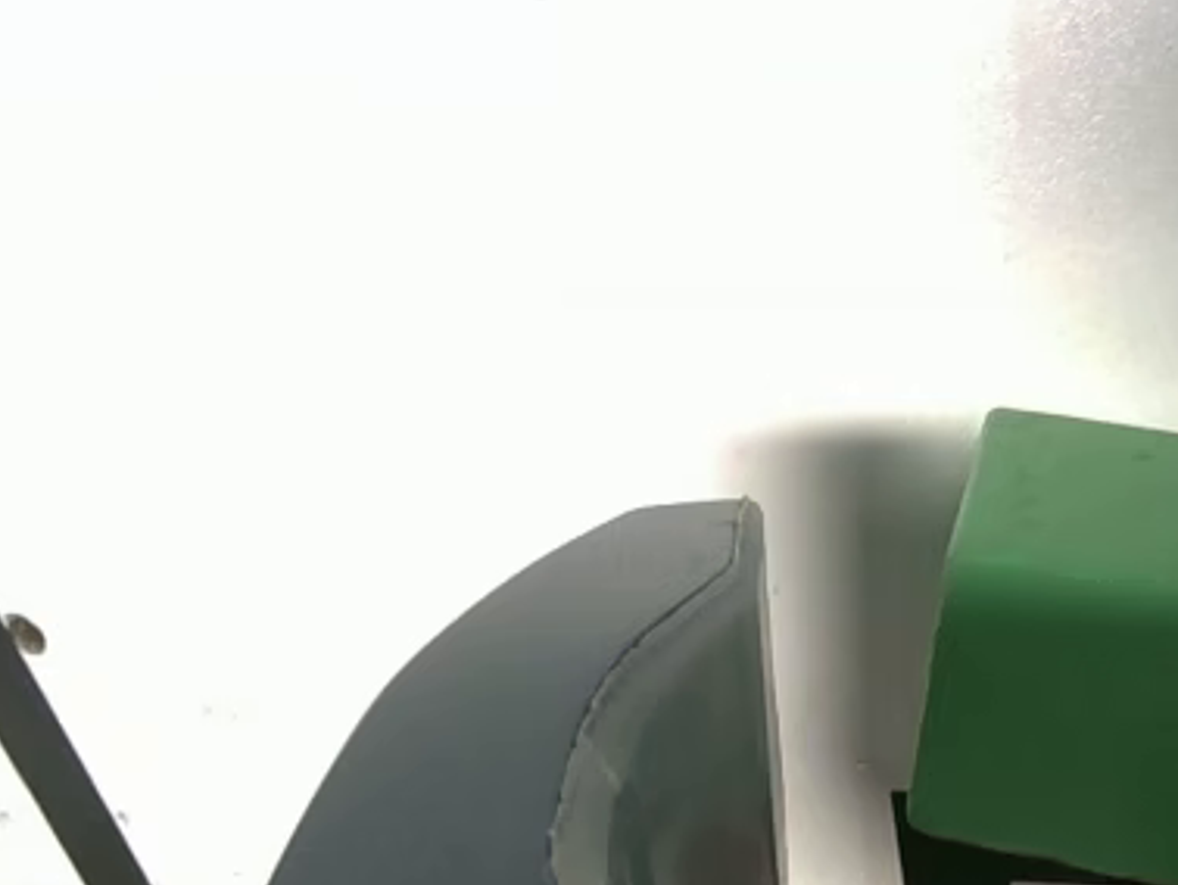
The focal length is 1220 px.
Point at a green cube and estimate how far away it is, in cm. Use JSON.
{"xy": [1142, 593], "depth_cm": 12.6}
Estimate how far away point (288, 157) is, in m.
0.168
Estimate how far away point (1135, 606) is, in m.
0.126
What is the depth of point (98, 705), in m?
0.241
